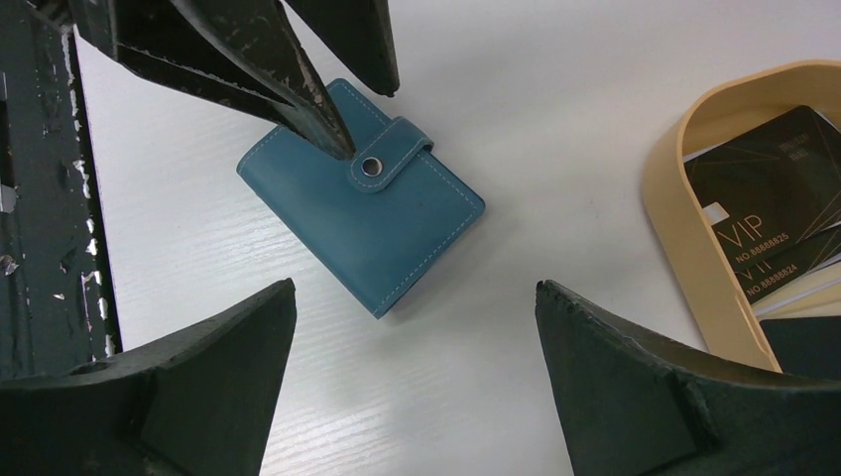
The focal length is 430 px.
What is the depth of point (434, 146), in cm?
22.9
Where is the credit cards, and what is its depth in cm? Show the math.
Pixel: (764, 198)
Edges: (751, 129), (803, 238)
Span in pixels = √((803 - 751)² + (238 - 129)²) = 121 px
True span ≈ 5.6 cm
Depth = focal length × true span / span in pixels = 430 × 5.6 / 121 = 19.9 cm
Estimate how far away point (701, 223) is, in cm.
17.1
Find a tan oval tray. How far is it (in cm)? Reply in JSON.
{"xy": [674, 228], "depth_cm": 19.0}
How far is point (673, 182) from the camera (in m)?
0.181
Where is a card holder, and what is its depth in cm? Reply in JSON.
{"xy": [397, 233], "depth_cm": 20.0}
